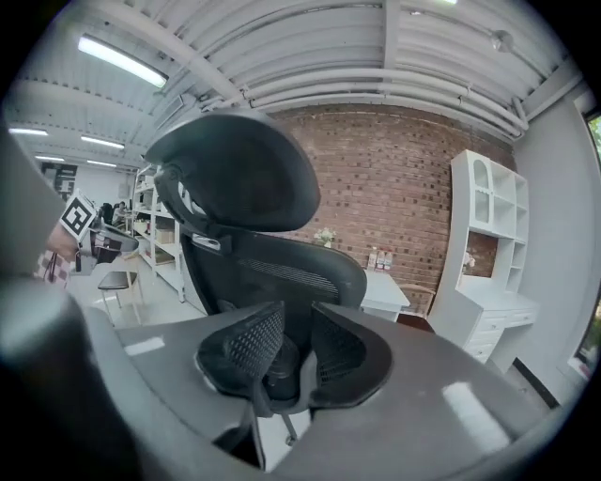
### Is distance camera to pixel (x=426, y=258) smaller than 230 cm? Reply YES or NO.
YES

